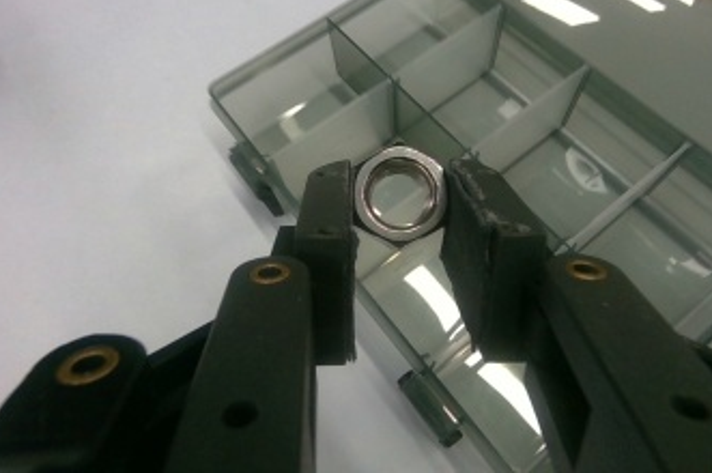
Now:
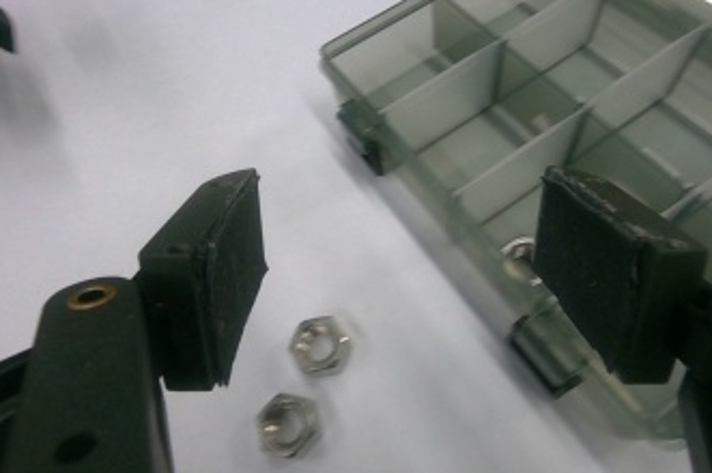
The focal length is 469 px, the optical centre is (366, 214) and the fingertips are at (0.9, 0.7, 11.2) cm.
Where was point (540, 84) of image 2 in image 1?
[431, 123]
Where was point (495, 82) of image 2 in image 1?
[394, 117]
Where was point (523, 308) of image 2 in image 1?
[412, 362]
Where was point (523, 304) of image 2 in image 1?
[411, 358]
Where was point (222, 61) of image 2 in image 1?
[120, 87]
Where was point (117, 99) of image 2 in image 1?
[6, 130]
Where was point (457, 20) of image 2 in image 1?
[352, 53]
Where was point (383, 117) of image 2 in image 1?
[270, 164]
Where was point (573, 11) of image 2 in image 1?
[463, 49]
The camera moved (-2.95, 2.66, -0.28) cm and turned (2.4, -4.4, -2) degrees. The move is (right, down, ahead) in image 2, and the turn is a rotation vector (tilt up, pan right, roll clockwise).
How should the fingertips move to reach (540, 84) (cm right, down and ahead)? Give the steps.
Match in image 1: (431, 123)
Lens distortion: small
Corrected for the turn = (431, 123) rotated by (-2.4, 4.4, 2) degrees = (470, 145)
Parallax in x = 470 - 540 = -70 px
Pixels from centre = 470 - 366 = 104 px
Depth = (focal length × move right - pixels from centre × move ahead) / parallax = (469 × (-2.95) - 104 × (-0.28)) / (-70) = (-1383.55 - (-29.12)) / (-70) = -1354.43 / (-70) = 19.3 cm
Right of the camera = (x - centre x) × depth / focal length = (540 - 366) × 19.3 / 469 = 7.2 cm
Down from the camera = (y - centre y) × depth / focal length = (84 - 214) × 19.3 / 469 = -5.3 cm
Offset = (right, down, depth) - fingertips = (7.2, -5.3, 19.3) - (0.9, 0.7, 11.2) = (6.3, -6.0, 8.1) cm
Between the fingers? no
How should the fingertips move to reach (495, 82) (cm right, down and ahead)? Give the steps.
Match in image 1: (394, 117)
Lens distortion: small
Corrected for the turn = (394, 117) rotated by (-2.4, 4.4, 2) degrees = (433, 138)
Parallax in x = 433 - 495 = -62 px
Pixels from centre = 433 - 366 = 67 px
Depth = (focal length × move right - pixels from centre × move ahead) / parallax = (469 × (-2.95) - 67 × (-0.28)) / (-62) = (-1383.55 - (-18.76)) / (-62) = -1364.79 / (-62) = 22.0 cm
Right of the camera = (x - centre x) × depth / focal length = (495 - 366) × 22.0 / 469 = 6.1 cm
Down from the camera = (y - centre y) × depth / focal length = (82 - 214) × 22.0 / 469 = -6.2 cm
Offset = (right, down, depth) - fingertips = (6.1, -6.2, 22.0) - (0.9, 0.7, 11.2) = (5.2, -6.9, 10.8) cm
Between the fingers? no
